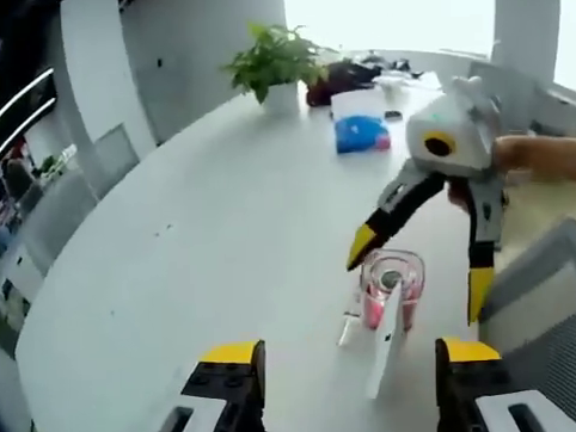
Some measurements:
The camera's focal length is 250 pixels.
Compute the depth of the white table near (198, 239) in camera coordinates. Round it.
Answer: about 47 centimetres
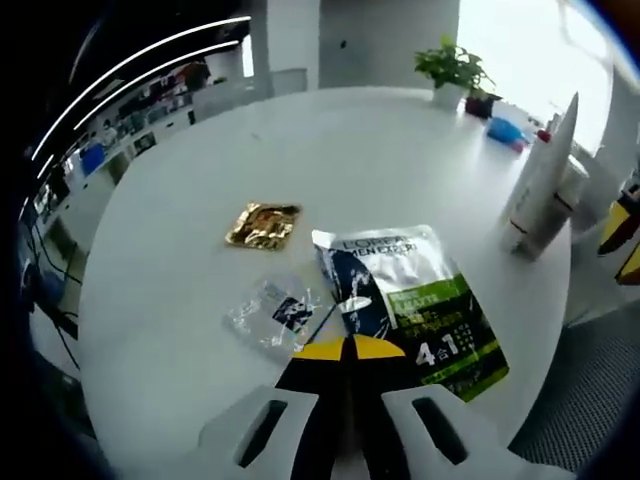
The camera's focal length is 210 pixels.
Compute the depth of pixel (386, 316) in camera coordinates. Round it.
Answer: about 14 centimetres
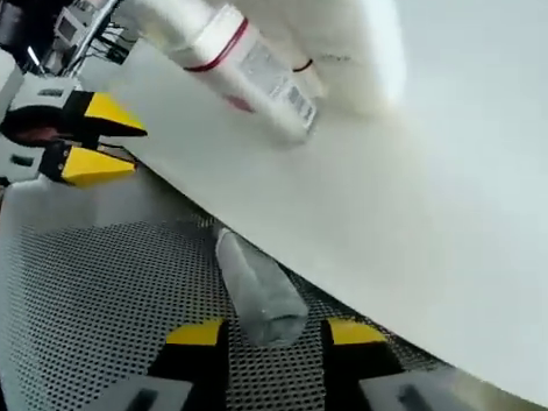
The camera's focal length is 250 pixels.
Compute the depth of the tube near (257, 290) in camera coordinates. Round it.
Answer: about 12 centimetres
